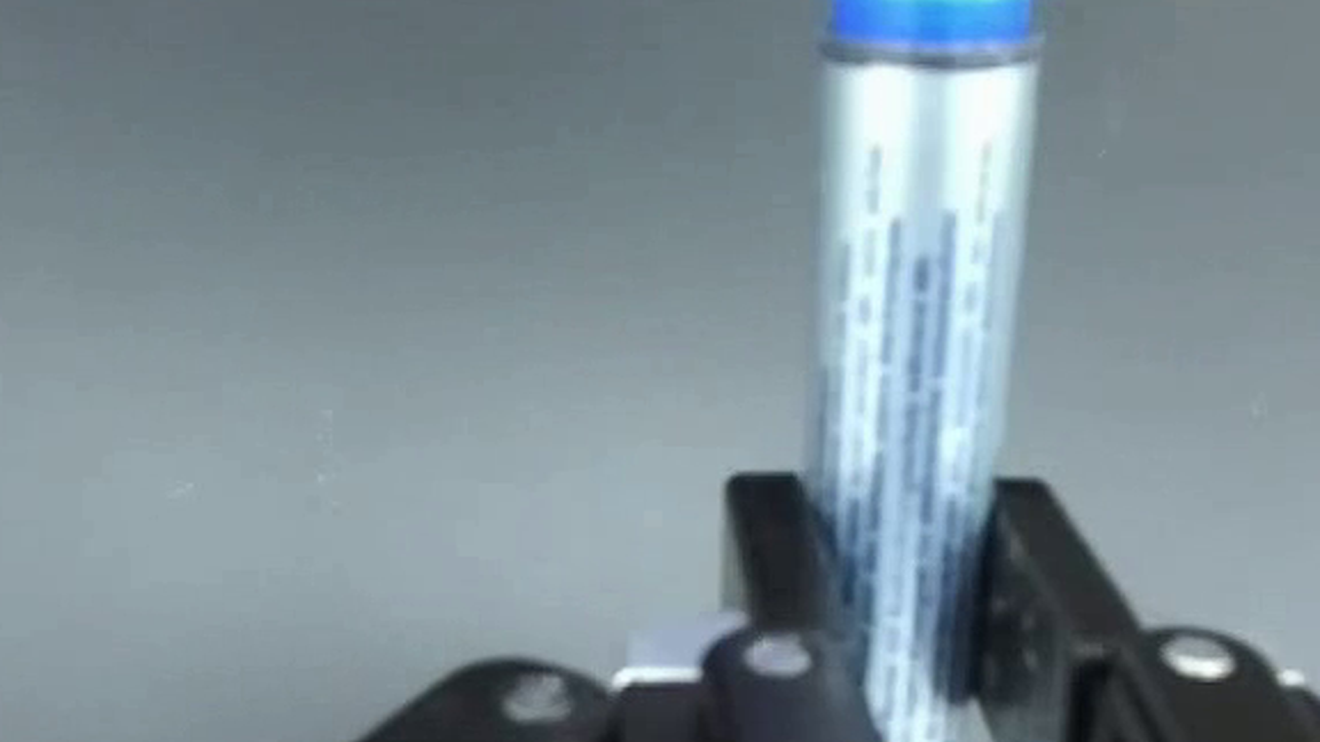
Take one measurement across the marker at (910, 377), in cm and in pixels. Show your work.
True size ≈ 1.8 cm
Edges: (819, 375), (1007, 381)
Size in the image = √((1007 − 819)² + (381 − 375)²) = 188 px
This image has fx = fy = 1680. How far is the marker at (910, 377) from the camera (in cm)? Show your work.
Distance from the camera = focal length × true size / size in the image = 1680 × 1.8 / 188 = 16.1 cm
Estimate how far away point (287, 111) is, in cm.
38.7
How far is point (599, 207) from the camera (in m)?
0.391
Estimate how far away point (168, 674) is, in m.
0.353
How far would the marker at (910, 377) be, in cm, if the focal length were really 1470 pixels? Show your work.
Distance from the camera = focal length × true size / size in the image = 1470 × 1.8 / 188 = 14.1 cm
